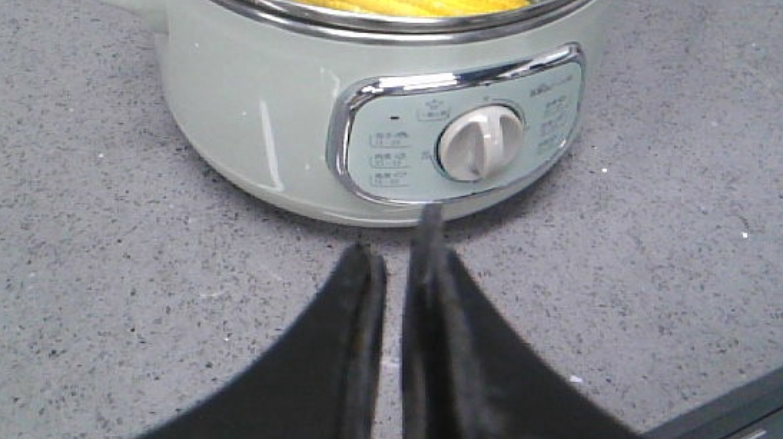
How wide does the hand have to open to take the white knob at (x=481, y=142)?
3.8 centimetres
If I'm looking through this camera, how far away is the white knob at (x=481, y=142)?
28.7 centimetres
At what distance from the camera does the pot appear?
28.5 centimetres
